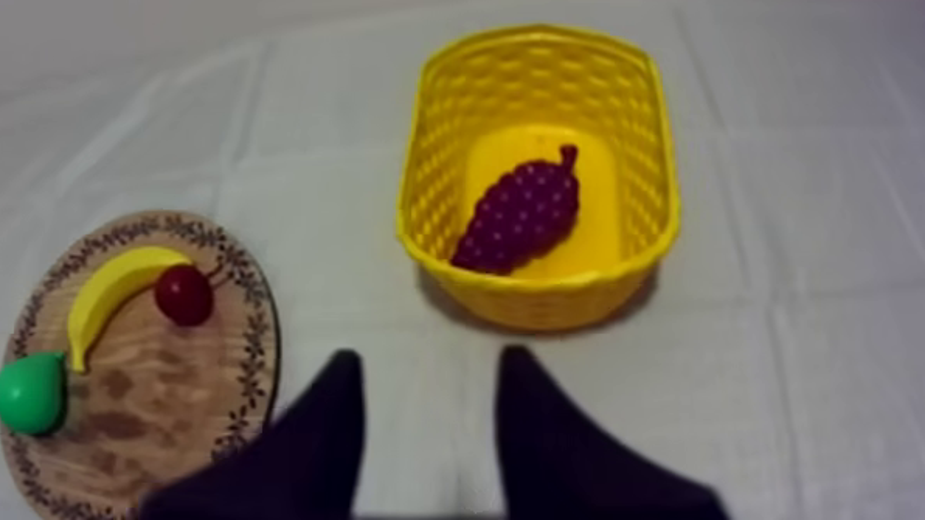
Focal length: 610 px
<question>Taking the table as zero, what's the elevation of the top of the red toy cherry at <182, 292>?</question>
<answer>roughly 0.043m</answer>
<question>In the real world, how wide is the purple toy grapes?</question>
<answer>roughly 0.063m</answer>
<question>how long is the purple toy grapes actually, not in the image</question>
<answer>roughly 0.109m</answer>
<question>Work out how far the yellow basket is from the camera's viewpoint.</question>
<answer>roughly 0.500m</answer>
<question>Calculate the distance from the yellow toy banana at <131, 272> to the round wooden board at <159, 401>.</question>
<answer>roughly 0.115m</answer>
